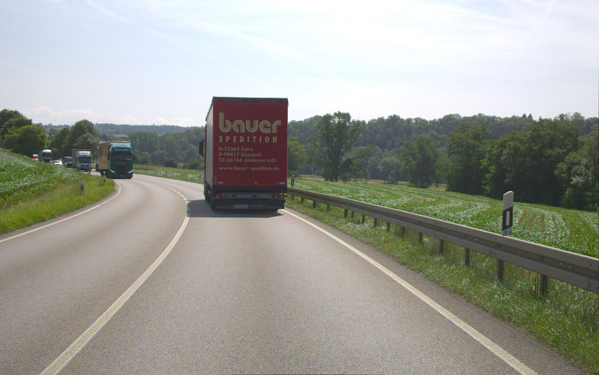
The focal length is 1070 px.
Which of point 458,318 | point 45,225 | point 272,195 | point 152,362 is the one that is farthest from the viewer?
point 272,195

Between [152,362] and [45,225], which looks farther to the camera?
[45,225]

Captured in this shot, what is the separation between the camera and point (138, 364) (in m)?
8.34

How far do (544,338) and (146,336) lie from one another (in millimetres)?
3605

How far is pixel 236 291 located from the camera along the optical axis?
43.8ft

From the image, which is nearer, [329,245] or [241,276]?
[241,276]

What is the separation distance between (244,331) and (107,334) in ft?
4.30

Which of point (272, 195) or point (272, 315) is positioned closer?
point (272, 315)

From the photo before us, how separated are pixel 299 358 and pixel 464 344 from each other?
5.47 feet

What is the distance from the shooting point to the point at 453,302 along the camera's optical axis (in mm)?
12646

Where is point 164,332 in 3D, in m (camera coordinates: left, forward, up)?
(1.25, 10.08, -1.39)

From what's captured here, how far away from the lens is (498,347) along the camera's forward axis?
9383mm

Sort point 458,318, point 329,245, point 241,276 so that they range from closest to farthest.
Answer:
point 458,318
point 241,276
point 329,245

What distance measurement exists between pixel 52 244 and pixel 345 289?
919 cm

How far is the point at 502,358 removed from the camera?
28.5 feet

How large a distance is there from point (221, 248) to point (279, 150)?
51.4 feet

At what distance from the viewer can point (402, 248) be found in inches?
751

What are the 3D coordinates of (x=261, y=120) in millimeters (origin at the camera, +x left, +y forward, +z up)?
(1197, 35337, 2064)

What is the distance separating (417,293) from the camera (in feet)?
43.7

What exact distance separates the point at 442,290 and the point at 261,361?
5.67m

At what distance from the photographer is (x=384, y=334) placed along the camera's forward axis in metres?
10.0

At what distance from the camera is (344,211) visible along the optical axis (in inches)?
1324

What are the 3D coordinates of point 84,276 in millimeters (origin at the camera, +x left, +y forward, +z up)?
(3004, 15076, -1296)
